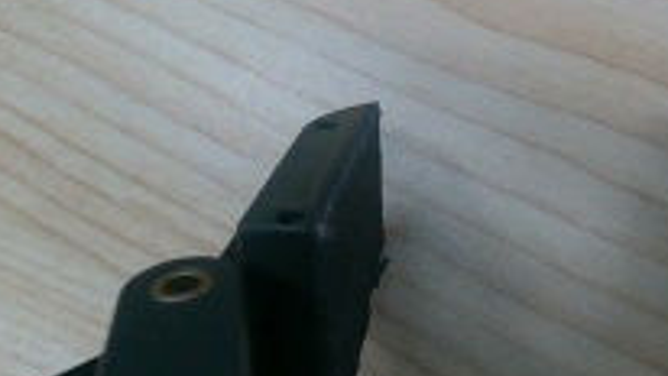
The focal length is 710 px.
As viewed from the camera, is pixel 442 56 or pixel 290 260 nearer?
pixel 290 260

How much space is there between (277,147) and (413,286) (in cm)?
3.3

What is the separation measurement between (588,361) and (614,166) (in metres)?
0.032

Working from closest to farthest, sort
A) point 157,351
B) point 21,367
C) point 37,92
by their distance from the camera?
point 157,351
point 21,367
point 37,92

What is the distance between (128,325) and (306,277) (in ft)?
0.051

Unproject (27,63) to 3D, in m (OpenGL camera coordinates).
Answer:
(-0.054, 0.023, -0.137)

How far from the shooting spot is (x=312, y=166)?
0.260 feet

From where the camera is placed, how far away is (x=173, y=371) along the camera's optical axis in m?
0.058

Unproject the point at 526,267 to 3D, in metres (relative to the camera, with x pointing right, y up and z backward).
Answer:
(0.029, -0.012, -0.105)

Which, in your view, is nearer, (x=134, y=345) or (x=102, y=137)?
(x=134, y=345)

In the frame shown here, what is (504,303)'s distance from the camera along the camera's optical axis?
0.103 meters

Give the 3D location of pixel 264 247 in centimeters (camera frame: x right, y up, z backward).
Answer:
(-0.6, -0.5, -6.9)

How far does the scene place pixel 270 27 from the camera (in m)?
0.132

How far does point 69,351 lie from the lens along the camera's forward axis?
11.3 centimetres

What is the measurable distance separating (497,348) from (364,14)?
0.212 feet

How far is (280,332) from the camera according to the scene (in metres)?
0.072

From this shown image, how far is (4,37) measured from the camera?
0.141 meters

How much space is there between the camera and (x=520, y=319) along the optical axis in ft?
0.335

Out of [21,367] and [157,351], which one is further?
[21,367]

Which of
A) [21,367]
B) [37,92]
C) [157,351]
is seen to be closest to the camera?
[157,351]

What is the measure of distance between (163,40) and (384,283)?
6.2 cm

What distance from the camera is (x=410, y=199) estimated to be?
0.113m
